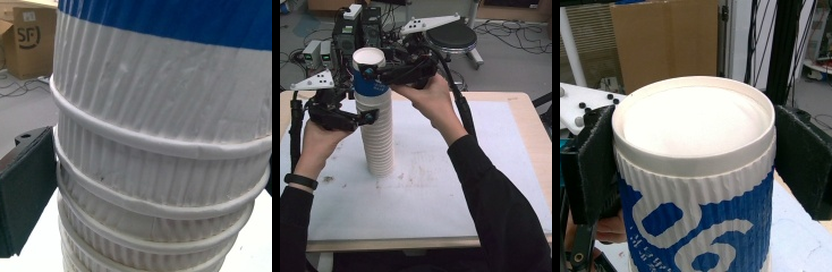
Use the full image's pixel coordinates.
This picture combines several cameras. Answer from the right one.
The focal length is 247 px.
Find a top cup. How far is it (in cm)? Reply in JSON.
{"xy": [695, 170], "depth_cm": 7.3}
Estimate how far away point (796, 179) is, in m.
0.091
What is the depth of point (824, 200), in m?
0.078
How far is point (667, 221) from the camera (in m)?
0.082
